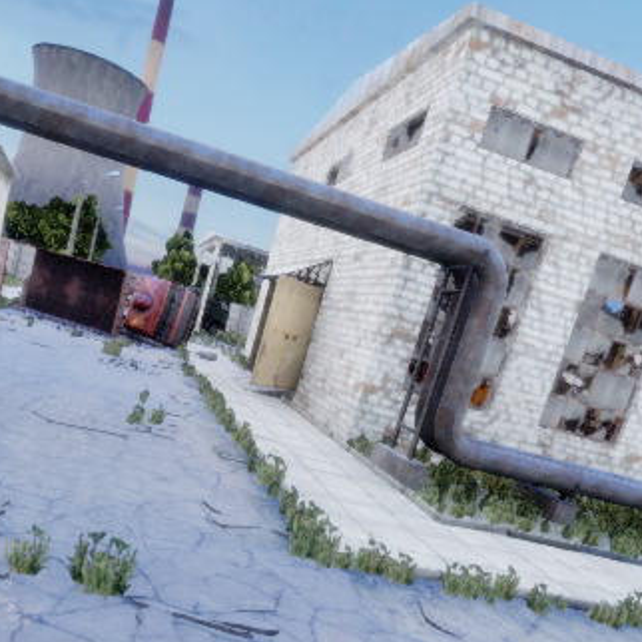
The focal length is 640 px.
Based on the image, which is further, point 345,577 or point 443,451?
point 443,451

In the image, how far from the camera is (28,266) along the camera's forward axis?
6499cm

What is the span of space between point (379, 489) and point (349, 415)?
5.52m

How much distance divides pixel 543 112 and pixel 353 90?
9.75 meters

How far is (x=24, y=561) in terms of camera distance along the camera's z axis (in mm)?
4952

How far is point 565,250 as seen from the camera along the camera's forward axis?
1936 centimetres

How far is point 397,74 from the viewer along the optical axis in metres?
22.2

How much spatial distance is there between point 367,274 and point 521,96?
5896 millimetres

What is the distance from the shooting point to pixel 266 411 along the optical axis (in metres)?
19.4

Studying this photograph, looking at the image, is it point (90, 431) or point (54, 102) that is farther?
point (54, 102)

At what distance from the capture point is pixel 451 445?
13.8 metres

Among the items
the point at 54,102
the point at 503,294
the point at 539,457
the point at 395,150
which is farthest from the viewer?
the point at 395,150

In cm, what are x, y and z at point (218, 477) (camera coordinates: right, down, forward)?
(-169, 257, 1000)

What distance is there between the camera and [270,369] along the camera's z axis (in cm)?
2261

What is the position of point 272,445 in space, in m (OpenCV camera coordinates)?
(-1.13, 2.86, 14.12)

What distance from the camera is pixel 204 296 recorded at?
2068 inches

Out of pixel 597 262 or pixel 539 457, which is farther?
pixel 597 262

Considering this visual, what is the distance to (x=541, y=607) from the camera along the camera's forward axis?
7.94 metres

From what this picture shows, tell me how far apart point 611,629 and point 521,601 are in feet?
3.85

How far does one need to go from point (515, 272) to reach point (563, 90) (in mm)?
20941

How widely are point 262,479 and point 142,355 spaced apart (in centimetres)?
1632

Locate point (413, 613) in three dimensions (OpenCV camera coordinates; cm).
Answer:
(102, 323, 672)

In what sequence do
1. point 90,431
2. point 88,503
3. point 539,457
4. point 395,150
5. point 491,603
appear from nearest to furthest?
point 88,503 < point 491,603 < point 90,431 < point 539,457 < point 395,150
